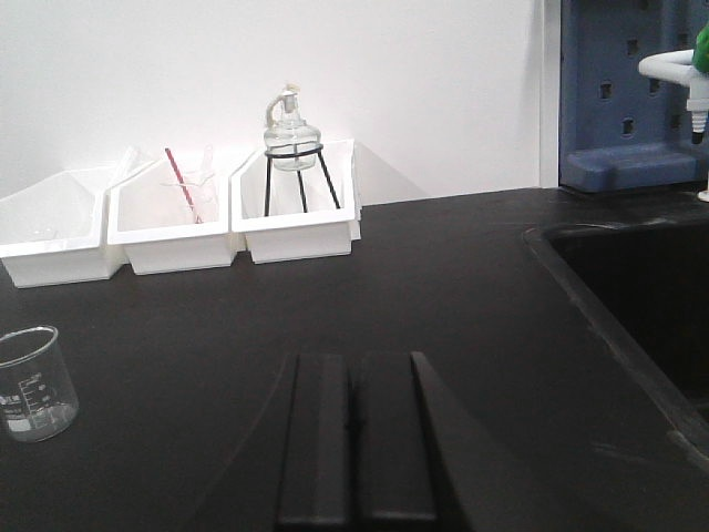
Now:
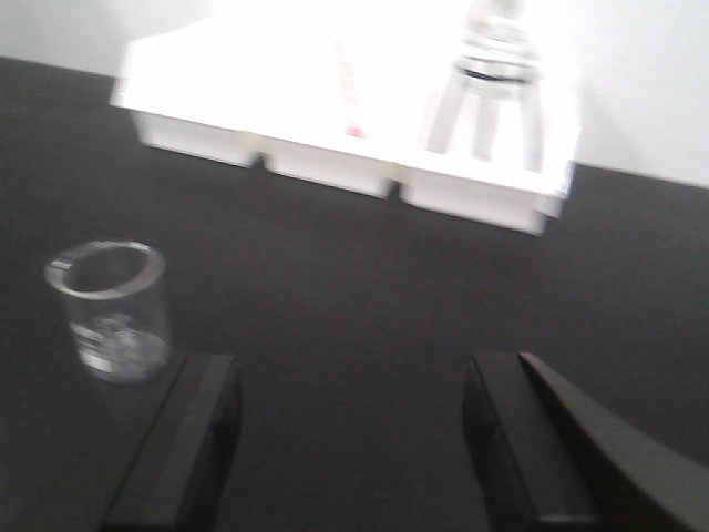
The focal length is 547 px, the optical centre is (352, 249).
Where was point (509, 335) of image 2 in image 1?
[342, 316]
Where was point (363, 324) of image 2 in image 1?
[234, 344]
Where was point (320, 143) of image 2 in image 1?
[169, 236]
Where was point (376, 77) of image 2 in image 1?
[204, 182]
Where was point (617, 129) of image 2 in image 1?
[395, 170]
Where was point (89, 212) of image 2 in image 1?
out of view
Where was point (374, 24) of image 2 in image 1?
[191, 144]
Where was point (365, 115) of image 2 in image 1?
[204, 213]
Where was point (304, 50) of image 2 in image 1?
[137, 176]
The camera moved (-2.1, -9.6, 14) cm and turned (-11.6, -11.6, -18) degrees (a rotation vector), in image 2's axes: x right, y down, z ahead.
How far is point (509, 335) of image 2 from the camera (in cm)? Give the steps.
Match in image 1: (342, 316)
Lens distortion: small
Corrected for the turn = (342, 316) rotated by (11.6, 11.6, 18) degrees = (449, 218)
Parallax in y = 218 − 335 = -117 px
Pixels from centre = 218 − 249 = -31 px
Depth = (focal length × move down − pixels from centre × move ahead) / parallax = (547 × (-9.6) − (-31) × 14) / (-117) = (-5251.2 − (-434)) / (-117) = -4817.2 / (-117) = 41.2 cm
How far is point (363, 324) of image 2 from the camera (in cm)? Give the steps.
Match in image 1: (234, 344)
Lens distortion: small
Corrected for the turn = (234, 344) rotated by (11.6, 11.6, 18) degrees = (340, 210)
Parallax in y = 210 − 324 = -114 px
Pixels from centre = 210 − 249 = -39 px
Depth = (focal length × move down − pixels from centre × move ahead) / parallax = (547 × (-9.6) − (-39) × 14) / (-114) = (-5251.2 − (-546)) / (-114) = -4705.2 / (-114) = 41.3 cm
